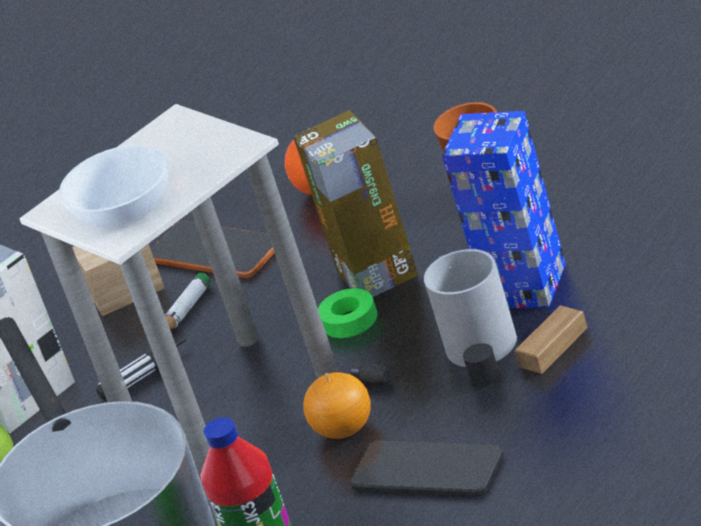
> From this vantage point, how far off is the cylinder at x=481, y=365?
2.9 metres.
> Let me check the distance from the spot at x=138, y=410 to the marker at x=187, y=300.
0.3 metres.
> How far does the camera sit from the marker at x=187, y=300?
3.2 metres.
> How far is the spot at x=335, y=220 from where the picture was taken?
3.1 metres.
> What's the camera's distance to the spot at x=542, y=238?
3.0 metres.
